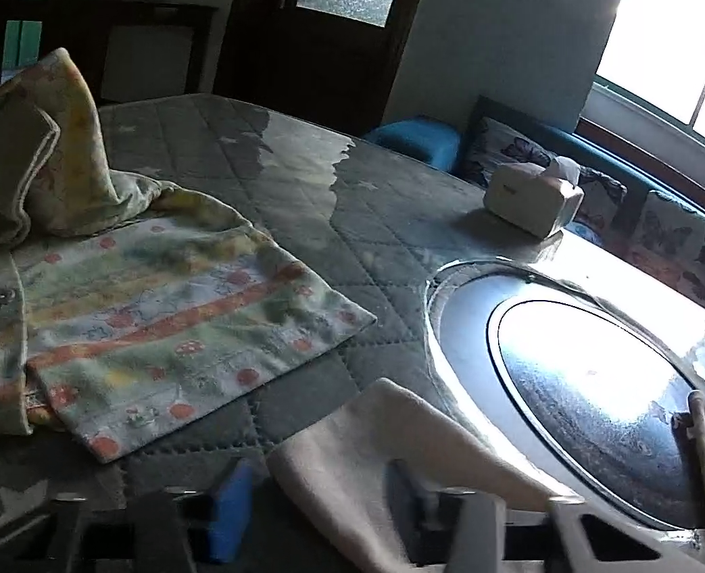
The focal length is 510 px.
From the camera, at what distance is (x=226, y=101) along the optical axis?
0.69 m

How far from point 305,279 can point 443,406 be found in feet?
0.34

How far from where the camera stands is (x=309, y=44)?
225.5cm

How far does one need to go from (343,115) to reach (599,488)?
2273 mm

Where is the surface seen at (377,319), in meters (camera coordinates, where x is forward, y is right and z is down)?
(0.293, 0.015, 0.019)

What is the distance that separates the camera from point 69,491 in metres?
0.14

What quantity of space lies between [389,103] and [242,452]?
6.809 feet

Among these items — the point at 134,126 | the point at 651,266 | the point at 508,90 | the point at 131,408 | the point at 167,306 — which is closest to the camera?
the point at 131,408

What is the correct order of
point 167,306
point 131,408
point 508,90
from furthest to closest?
point 508,90 → point 167,306 → point 131,408

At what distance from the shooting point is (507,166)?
21.04 inches

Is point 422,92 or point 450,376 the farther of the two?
point 422,92

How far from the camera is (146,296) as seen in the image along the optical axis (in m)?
0.24

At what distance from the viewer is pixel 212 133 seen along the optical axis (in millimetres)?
526

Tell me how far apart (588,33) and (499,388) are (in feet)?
6.53

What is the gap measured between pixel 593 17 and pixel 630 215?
2.679 feet

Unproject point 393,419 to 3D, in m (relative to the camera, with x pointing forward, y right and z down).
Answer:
(0.196, 0.017, 0.053)

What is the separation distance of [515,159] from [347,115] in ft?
2.92

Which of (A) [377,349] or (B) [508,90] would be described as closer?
(A) [377,349]

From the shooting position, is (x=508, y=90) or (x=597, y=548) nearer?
(x=597, y=548)

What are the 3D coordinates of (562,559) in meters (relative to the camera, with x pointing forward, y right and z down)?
(0.070, 0.036, 0.045)

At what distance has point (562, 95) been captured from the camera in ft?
6.00

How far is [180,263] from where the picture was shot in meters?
0.27

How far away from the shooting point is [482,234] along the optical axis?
48.4 cm
